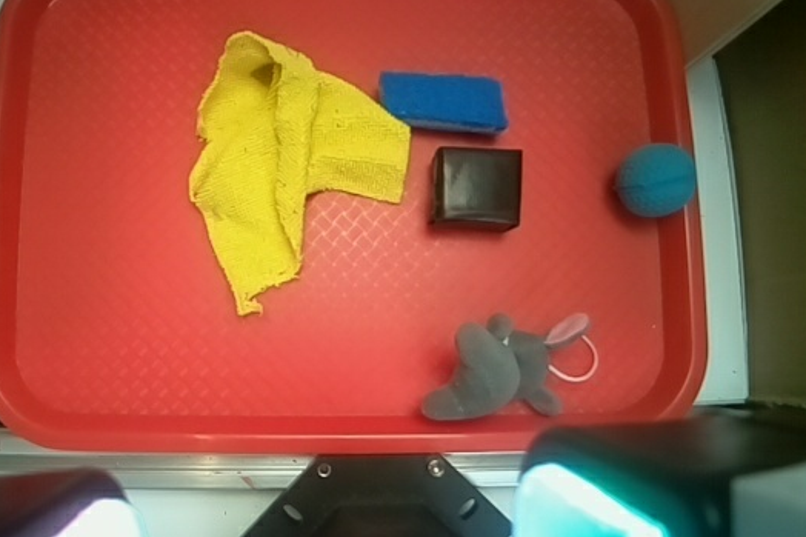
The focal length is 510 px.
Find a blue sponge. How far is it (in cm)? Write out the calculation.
Position in the image: (443, 100)
Edge pixels: (380, 97), (503, 107)
Span in pixels = sqrt((503 - 380)^2 + (107 - 97)^2) = 123 px
Physical span: about 7.0 cm
Depth = focal length * physical span / span in pixels = 510 * 7.0 / 123 = 29.0 cm
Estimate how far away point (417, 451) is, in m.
0.276
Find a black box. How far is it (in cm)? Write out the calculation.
Position in the image: (476, 188)
Edge pixels: (432, 187), (519, 190)
Span in pixels = sqrt((519 - 432)^2 + (190 - 187)^2) = 87 px
Physical span: about 4.8 cm
Depth = focal length * physical span / span in pixels = 510 * 4.8 / 87 = 28.1 cm
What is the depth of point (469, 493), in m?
0.266
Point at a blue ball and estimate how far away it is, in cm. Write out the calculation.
Position in the image: (657, 182)
Edge pixels: (616, 180), (696, 180)
Span in pixels = 696 - 616 = 80 px
Physical span: about 4.1 cm
Depth = focal length * physical span / span in pixels = 510 * 4.1 / 80 = 26.1 cm
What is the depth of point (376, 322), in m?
0.292
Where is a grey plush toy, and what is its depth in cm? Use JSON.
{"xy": [496, 370], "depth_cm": 24.2}
